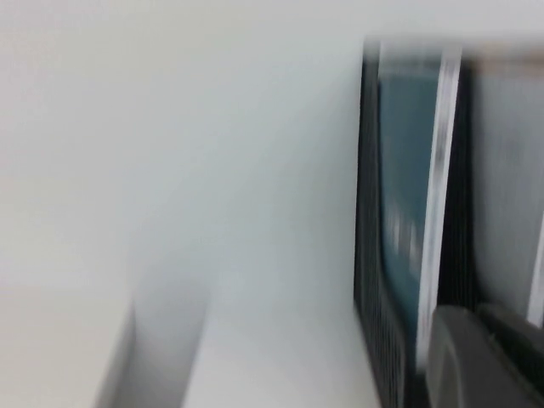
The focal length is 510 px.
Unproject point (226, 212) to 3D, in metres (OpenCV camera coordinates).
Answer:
(-0.050, 0.001, 0.605)

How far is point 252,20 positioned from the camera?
0.536 meters

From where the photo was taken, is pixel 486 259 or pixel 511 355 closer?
pixel 511 355

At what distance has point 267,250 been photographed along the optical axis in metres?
0.622

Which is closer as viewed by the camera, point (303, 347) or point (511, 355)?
point (511, 355)

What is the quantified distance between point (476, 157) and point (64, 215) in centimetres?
45.4

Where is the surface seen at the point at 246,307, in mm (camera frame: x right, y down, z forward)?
(-27, 120, 637)

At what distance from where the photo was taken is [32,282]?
2.088ft

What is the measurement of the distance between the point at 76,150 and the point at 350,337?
37.1 centimetres

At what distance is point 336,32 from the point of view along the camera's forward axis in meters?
0.543

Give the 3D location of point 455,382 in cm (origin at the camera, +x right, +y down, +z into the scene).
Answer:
(3.4, 3.1, 9.3)

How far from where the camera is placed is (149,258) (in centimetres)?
62.6

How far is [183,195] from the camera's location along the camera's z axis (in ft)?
1.960

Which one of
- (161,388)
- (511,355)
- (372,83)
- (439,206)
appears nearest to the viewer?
(511,355)

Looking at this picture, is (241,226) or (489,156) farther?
(241,226)

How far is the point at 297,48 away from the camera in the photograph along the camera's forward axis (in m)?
0.546

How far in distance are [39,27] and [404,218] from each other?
418 millimetres

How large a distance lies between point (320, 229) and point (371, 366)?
17.2 centimetres

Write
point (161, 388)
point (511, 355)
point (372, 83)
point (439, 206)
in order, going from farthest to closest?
point (161, 388) → point (372, 83) → point (439, 206) → point (511, 355)

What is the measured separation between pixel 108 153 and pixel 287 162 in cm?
20.3

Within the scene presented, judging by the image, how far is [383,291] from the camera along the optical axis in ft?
1.513

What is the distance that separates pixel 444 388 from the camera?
0.102 metres

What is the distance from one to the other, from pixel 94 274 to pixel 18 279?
93 millimetres
